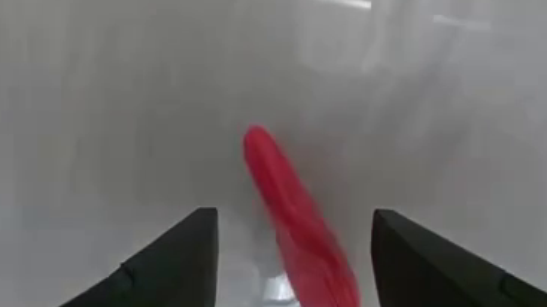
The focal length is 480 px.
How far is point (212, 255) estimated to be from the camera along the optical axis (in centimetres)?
9.0

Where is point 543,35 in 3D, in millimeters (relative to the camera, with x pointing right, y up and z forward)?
(62, 28, 113)

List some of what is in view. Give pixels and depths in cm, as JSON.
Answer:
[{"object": "orange-red chilli", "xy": [300, 237], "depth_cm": 11.3}]

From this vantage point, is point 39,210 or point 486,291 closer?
point 486,291

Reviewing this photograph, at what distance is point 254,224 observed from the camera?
0.389 feet

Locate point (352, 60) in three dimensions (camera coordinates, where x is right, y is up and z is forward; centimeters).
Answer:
(1.8, 2.1, 11.0)

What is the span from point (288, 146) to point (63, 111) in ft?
0.168

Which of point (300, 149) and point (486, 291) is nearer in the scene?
point (486, 291)

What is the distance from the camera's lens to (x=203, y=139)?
11.1 centimetres

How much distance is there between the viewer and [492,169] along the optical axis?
12.1 cm

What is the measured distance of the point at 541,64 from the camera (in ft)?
0.379

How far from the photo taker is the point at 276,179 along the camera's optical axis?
0.111 metres

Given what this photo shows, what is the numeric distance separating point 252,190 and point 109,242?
37 mm

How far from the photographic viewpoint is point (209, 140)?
0.111 metres

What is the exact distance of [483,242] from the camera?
12.6 centimetres

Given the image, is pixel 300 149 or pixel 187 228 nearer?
pixel 187 228
